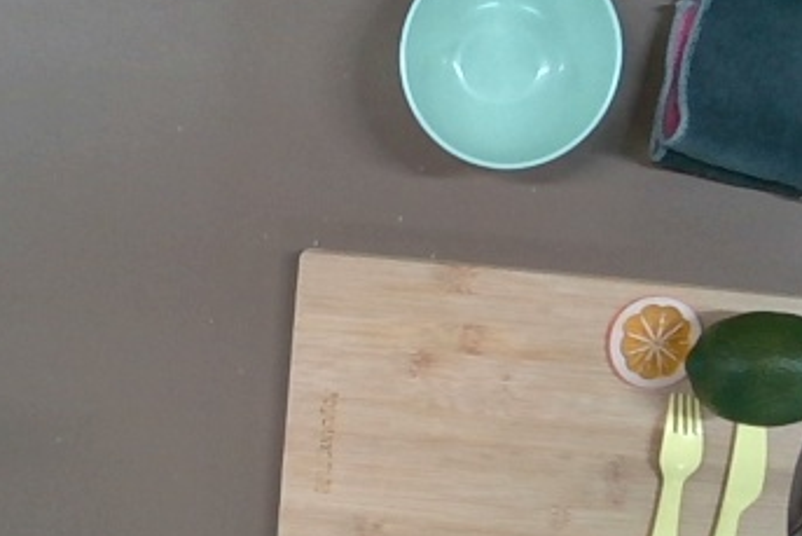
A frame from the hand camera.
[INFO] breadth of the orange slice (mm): 49
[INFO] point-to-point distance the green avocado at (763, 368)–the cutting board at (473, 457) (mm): 178
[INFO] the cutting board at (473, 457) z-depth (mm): 571
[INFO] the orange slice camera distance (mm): 549
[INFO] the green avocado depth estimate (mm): 497
